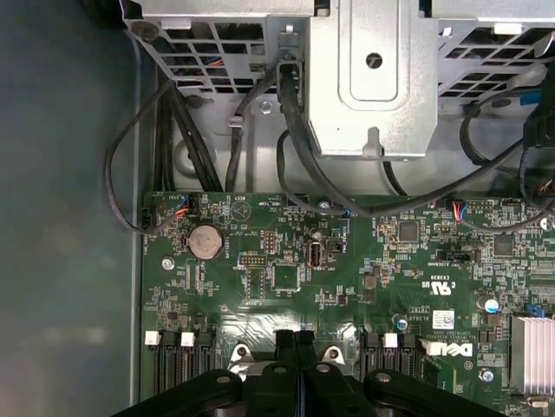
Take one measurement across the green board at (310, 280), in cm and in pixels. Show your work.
Actual size ≈ 23.2 cm
Edge pixels: (143, 253), (518, 315)
Size in pixels = √((518 − 143)² + (315 − 253)²) = 380 px
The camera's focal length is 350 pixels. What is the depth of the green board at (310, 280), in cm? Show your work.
Depth = focal length × actual size ÷ size in pixels = 350 × 23.2 ÷ 380 = 21.4 cm
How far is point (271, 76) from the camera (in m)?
0.181
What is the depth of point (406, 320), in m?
0.207
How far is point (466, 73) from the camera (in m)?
0.178
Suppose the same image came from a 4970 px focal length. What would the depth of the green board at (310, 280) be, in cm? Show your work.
Depth = focal length × actual size ÷ size in pixels = 4970 × 23.2 ÷ 380 = 303.4 cm
